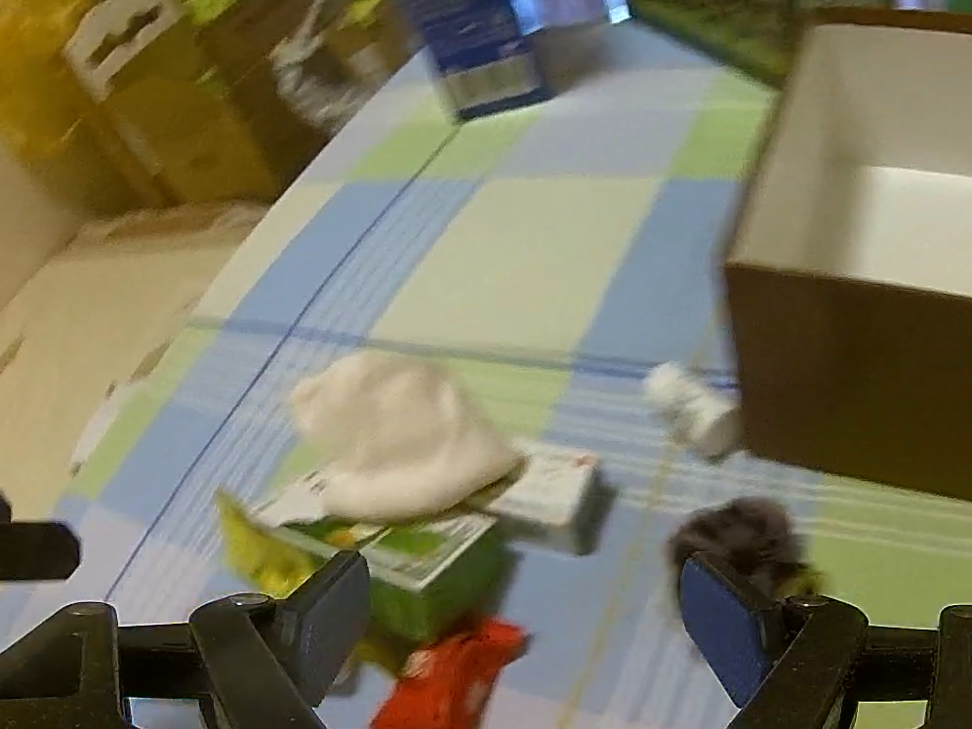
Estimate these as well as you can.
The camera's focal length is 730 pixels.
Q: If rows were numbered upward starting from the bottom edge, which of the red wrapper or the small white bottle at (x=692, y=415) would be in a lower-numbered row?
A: The red wrapper
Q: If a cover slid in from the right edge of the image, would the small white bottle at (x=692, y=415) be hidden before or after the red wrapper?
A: Before
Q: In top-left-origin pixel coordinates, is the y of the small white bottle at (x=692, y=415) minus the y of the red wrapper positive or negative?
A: Negative
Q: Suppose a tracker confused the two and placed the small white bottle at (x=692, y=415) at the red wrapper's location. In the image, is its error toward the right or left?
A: Left
